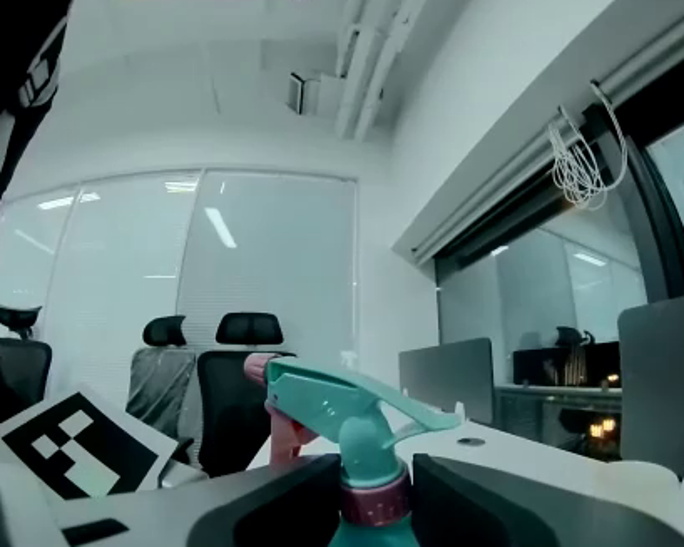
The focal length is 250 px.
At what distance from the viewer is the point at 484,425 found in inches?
20.80

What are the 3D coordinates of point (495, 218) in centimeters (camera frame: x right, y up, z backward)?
(88.1, 36.0, -134.7)

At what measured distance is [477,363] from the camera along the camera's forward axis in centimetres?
60.0

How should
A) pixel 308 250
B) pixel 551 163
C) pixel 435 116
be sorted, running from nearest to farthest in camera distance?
pixel 551 163, pixel 435 116, pixel 308 250

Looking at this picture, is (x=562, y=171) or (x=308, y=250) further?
(x=308, y=250)

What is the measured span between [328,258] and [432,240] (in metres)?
0.680

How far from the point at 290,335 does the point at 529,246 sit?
1469 millimetres

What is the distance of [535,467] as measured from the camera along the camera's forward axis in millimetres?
257

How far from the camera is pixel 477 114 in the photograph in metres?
0.887

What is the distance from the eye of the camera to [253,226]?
172.6 centimetres

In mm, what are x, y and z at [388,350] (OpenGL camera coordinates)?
(299, -492, -1559)

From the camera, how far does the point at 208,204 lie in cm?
173.6

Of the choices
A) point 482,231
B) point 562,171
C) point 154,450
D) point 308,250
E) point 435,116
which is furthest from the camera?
point 308,250

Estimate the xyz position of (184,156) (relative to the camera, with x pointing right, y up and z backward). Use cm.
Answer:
(-120.6, 93.7, -183.3)

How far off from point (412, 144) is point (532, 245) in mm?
976

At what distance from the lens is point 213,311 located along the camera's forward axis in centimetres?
150.3

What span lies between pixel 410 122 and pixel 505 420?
2.071m

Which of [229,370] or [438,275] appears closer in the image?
[229,370]

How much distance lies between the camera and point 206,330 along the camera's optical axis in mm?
1459

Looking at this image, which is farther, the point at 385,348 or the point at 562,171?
the point at 385,348

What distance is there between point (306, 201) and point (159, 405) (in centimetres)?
153.3

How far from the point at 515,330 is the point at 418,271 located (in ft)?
2.551

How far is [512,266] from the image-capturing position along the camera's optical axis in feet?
4.189
